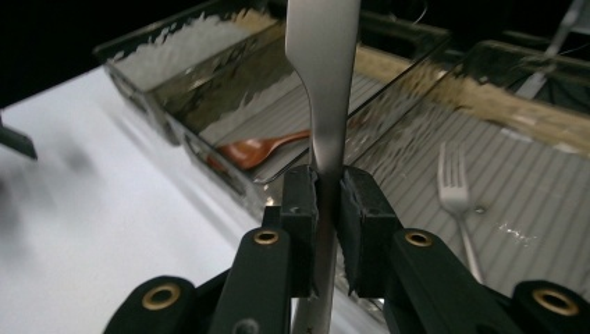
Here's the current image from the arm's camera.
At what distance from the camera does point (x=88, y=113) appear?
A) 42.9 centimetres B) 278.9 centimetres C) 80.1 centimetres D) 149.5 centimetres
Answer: A) 42.9 centimetres
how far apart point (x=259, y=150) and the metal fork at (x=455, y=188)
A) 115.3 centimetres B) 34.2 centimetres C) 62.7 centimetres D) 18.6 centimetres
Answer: D) 18.6 centimetres
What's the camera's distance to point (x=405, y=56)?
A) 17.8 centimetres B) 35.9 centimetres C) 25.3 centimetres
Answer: B) 35.9 centimetres
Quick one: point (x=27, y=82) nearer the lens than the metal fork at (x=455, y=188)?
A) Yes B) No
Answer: B) No
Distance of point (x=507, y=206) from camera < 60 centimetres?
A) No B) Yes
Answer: B) Yes
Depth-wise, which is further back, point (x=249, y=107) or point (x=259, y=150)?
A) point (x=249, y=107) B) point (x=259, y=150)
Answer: A) point (x=249, y=107)
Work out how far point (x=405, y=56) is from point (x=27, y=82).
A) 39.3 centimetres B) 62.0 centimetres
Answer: B) 62.0 centimetres
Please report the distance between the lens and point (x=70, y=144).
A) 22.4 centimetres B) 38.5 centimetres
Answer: B) 38.5 centimetres
